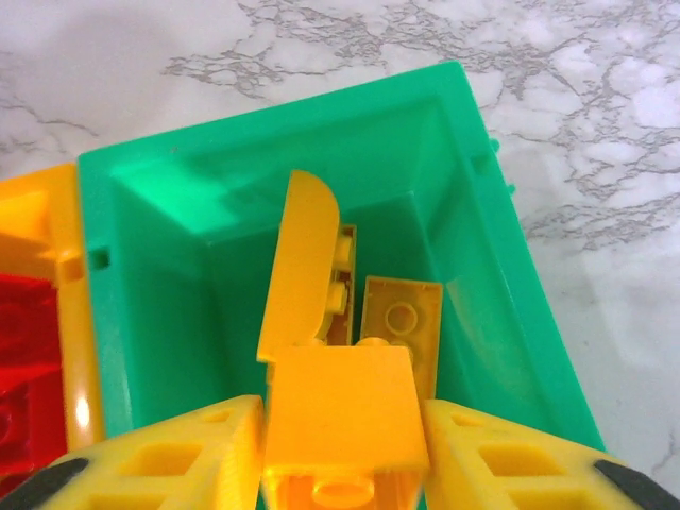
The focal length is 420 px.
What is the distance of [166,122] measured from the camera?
217mm

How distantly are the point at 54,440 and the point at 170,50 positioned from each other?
0.195m

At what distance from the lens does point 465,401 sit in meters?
0.172

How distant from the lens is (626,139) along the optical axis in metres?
0.195

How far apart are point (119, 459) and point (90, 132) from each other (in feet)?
0.680

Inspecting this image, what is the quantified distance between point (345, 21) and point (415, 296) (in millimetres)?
153

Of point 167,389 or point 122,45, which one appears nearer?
point 167,389

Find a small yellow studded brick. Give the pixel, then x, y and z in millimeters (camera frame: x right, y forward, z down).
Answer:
(340,409), at (0, 82, 30)

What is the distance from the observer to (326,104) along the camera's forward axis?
0.123m

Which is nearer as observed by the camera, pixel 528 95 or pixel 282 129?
pixel 282 129

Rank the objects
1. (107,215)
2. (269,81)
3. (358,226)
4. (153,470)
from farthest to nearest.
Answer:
(269,81) > (358,226) > (107,215) > (153,470)

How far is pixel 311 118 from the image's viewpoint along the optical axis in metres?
0.123

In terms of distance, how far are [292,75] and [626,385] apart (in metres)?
0.211

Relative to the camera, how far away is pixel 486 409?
6.21 inches

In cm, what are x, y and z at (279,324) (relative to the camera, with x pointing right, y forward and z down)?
(-1.9, 13.0, 2.1)

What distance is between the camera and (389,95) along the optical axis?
123 millimetres

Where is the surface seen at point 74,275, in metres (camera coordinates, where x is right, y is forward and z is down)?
(-0.076, 0.119, 0.005)

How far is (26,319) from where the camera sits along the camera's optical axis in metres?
0.133
